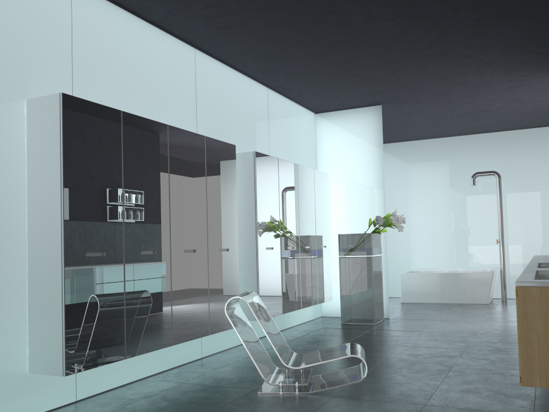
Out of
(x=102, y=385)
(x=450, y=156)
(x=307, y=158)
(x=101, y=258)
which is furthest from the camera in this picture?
(x=450, y=156)

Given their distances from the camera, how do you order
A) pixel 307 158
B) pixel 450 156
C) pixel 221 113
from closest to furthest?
pixel 221 113, pixel 307 158, pixel 450 156

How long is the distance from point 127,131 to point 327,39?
290 cm

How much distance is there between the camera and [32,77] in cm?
472

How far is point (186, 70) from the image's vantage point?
6781 millimetres

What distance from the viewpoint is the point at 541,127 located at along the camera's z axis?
12.4 meters

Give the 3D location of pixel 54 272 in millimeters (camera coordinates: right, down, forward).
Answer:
(-1725, 523, 4424)

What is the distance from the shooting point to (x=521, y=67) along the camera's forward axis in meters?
8.11

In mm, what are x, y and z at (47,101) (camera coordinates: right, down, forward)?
(-1815, -836, 4550)

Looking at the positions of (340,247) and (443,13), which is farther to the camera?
(340,247)

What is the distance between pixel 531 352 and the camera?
2.94 meters

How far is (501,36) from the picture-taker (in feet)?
22.5

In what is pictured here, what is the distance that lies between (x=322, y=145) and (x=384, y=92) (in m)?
1.68

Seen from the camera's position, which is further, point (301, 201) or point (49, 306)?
point (301, 201)

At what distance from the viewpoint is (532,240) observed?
12293 mm

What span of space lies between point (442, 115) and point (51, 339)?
28.9 ft

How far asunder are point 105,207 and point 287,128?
5010 mm

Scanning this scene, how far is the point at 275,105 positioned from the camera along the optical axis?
29.5 feet

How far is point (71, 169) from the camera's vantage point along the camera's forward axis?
14.8ft

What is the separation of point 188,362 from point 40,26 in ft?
12.5

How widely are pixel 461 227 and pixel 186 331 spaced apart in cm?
892

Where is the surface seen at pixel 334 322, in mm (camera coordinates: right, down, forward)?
(1020, 1976, 9453)

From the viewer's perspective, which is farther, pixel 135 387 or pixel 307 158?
pixel 307 158
